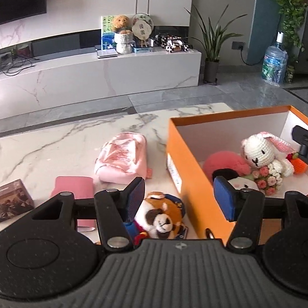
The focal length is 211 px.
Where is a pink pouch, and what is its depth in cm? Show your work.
Pixel: (123, 157)
Edge pixels: (95, 164), (147, 154)
Size in pixels = √((147 − 95)² + (164 − 154)²) = 53 px
Actual size ≈ 9.8 cm
Distance from the camera = focal length × actual size ÷ size in pixels = 211 × 9.8 ÷ 53 = 39.0 cm
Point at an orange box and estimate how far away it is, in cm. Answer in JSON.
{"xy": [193, 168], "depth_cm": 27.0}
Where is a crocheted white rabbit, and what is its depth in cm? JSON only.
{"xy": [259, 150], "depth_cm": 33.9}
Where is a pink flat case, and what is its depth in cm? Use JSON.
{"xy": [74, 188], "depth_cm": 31.9}
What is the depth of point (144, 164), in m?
0.371
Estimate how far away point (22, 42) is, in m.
1.194
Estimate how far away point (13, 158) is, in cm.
37.5
